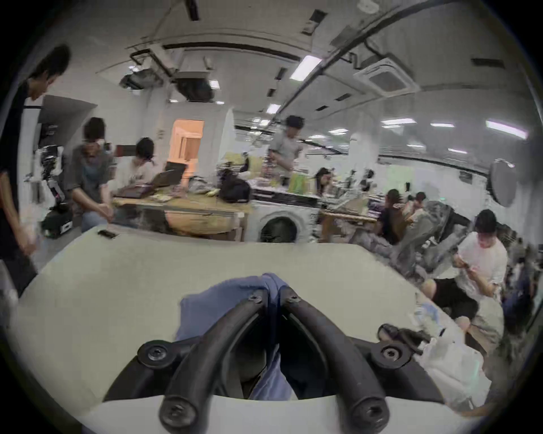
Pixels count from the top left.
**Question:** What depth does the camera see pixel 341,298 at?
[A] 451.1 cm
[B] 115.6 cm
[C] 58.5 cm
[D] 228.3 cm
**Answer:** [C] 58.5 cm

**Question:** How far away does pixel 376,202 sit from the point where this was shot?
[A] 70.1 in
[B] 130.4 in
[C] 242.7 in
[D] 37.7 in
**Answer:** [A] 70.1 in

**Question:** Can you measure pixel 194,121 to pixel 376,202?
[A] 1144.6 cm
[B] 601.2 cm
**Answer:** [B] 601.2 cm

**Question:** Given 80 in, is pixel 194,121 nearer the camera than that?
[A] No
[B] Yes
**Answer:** [A] No

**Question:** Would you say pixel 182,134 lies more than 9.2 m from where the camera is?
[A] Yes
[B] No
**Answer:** [B] No

